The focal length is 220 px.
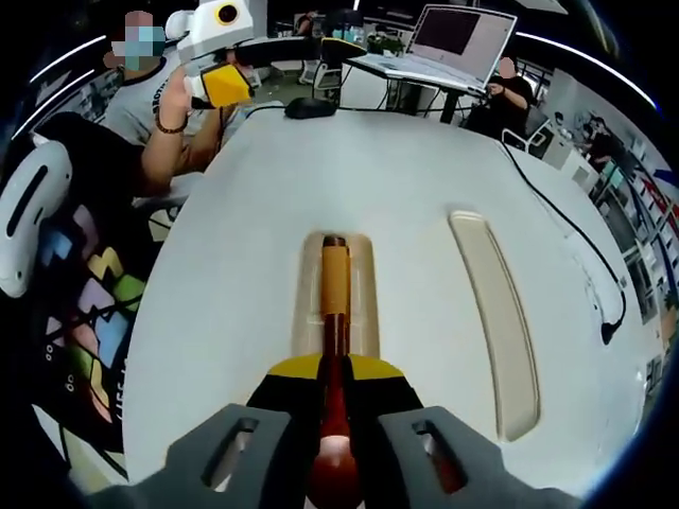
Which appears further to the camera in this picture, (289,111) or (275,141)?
(289,111)

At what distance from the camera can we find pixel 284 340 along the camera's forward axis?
14.2 centimetres

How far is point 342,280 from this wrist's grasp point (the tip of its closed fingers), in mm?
43

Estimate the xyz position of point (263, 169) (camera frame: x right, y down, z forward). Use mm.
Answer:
(-92, -106, 257)

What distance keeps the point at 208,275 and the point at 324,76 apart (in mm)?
2472

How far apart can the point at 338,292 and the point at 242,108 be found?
0.746 meters

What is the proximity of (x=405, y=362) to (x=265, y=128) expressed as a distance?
393mm

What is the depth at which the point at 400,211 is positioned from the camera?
22.4cm

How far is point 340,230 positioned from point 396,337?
0.105m

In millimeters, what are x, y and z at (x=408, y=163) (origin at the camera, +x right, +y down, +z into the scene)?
(101, -125, 285)

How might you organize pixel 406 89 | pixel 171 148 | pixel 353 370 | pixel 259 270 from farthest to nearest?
pixel 406 89 → pixel 171 148 → pixel 259 270 → pixel 353 370

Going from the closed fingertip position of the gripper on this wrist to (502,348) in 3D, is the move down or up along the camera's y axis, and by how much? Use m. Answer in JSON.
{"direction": "down", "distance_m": 0.026}

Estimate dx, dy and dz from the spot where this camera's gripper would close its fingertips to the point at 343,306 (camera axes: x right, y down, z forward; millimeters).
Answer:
(-7, -22, 9)

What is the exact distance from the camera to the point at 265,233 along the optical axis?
0.642 ft

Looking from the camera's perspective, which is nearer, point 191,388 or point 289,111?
point 191,388

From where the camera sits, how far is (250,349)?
13.6 cm

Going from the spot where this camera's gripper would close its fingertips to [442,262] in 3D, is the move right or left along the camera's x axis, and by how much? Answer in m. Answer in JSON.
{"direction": "right", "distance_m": 0.086}

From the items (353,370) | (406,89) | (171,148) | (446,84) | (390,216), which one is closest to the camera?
(353,370)

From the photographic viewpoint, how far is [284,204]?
22.0 cm

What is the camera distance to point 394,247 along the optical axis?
19.5 cm

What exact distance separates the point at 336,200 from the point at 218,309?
0.500ft

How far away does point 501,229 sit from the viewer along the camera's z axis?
22.4 cm

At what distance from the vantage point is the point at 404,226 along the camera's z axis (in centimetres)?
21.2

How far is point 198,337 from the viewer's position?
0.135 meters

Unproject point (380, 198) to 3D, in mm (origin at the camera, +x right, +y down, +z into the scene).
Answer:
(47, -59, 234)

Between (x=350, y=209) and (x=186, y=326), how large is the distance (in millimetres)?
183
